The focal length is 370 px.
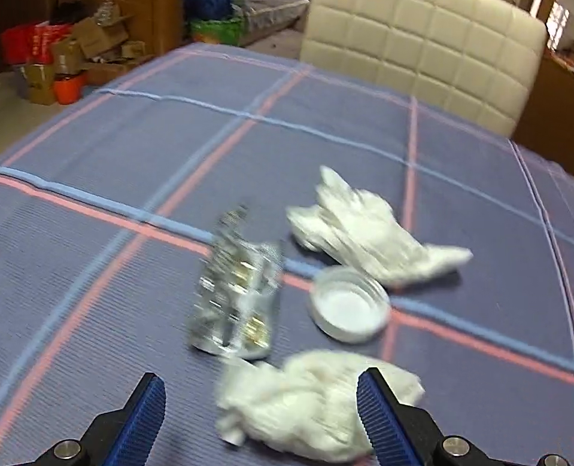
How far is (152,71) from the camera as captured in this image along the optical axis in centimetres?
39.7

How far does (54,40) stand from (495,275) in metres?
2.479

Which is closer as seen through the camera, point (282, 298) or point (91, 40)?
point (282, 298)

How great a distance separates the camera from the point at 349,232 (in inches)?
7.64

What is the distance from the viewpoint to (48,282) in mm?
166

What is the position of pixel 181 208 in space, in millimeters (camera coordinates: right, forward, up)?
(-66, 223, 16)

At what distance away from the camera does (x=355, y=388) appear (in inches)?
5.10

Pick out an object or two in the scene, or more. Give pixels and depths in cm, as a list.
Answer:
- table (521, 274): 23.8 cm
- white lid (347, 303): 18.5 cm
- blue plaid tablecloth (22, 258): 17.4 cm
- silver foil wrapper (236, 294): 17.0 cm

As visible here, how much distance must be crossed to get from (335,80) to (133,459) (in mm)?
466

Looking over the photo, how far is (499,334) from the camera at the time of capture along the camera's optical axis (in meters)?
0.192

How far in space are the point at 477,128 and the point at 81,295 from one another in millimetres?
491

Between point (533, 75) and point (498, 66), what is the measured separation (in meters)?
0.065

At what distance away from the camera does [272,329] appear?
6.64 inches

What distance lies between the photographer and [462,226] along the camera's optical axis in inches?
10.36

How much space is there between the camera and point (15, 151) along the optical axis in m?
0.251

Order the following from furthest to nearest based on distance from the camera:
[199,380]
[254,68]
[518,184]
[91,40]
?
[91,40] → [254,68] → [518,184] → [199,380]

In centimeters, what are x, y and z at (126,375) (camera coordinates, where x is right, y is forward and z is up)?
(-7.0, 14.0, -6.1)
